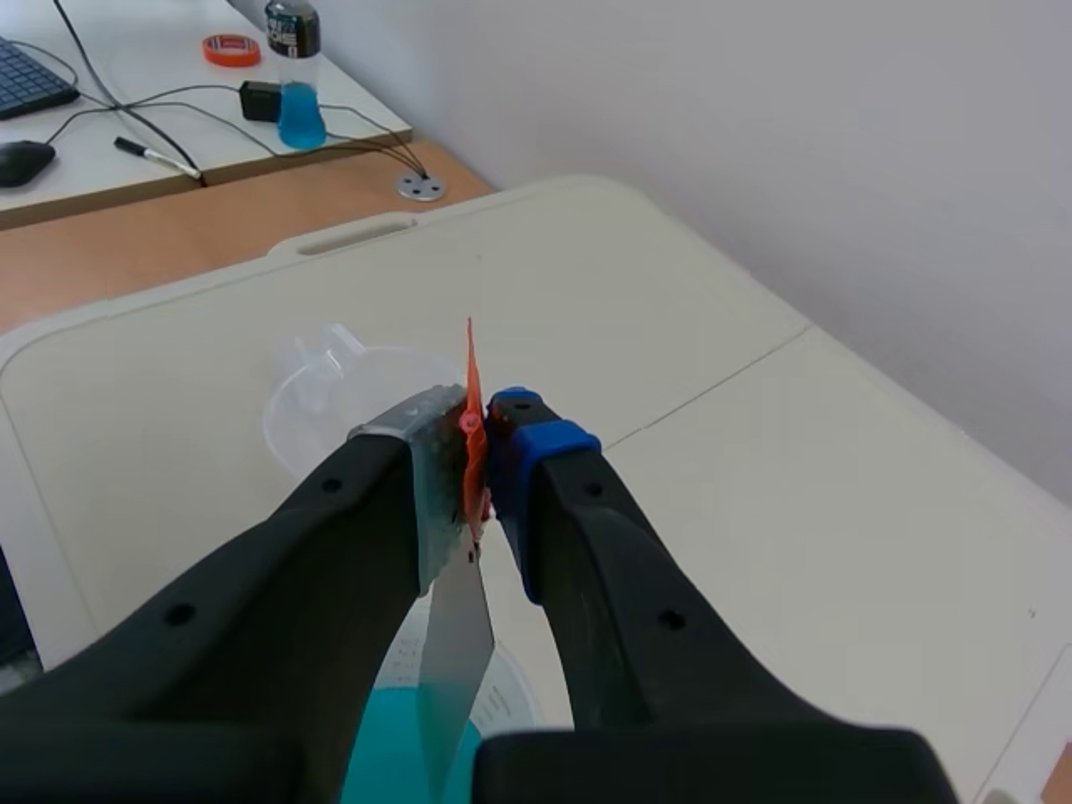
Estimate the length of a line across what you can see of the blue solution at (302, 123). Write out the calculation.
Actual size ≈ 8.9 cm
Endpoints: (302, 84), (302, 148)
Size in the image = 148 − 84 = 64 px
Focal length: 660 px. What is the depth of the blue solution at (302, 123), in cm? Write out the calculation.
Depth = focal length × actual size ÷ size in the image = 660 × 8.9 ÷ 64 = 91.8 cm
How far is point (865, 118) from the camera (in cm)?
58.1
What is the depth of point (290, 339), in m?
0.436
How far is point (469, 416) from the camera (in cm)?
12.2
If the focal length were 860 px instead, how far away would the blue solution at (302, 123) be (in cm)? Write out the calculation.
Depth = focal length × actual size ÷ size in the image = 860 × 8.9 ÷ 64 = 119.6 cm
